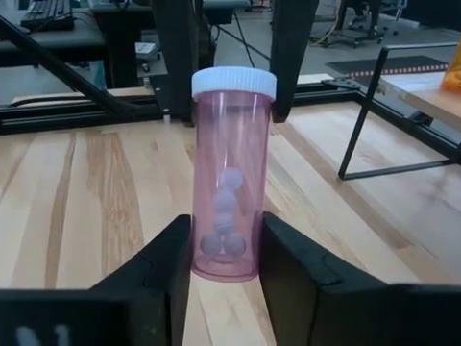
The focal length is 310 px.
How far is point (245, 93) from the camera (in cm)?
9.0
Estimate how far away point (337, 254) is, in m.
0.334
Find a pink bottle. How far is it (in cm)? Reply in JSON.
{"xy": [232, 90], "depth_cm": 8.9}
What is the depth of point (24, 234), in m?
0.353
